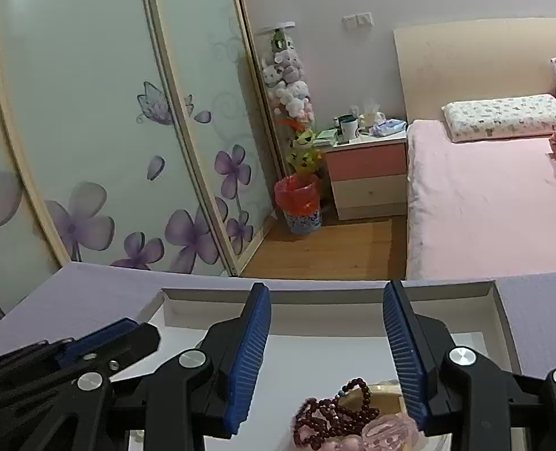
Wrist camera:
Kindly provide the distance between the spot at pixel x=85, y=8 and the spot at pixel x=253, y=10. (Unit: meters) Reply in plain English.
The actual distance between the spot at pixel x=85, y=8 and the spot at pixel x=253, y=10 is close to 1.26 m.
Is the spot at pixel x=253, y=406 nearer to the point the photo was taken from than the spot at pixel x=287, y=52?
yep
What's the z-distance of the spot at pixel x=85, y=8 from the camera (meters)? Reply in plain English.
From the viewpoint of this photo, the spot at pixel x=85, y=8 is 0.95 m away.
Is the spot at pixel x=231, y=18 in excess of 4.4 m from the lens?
nope
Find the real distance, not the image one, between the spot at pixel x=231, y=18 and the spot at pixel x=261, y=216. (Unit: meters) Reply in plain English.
A straight line from the spot at pixel x=231, y=18 to the spot at pixel x=261, y=216 would be 1.21 m long.
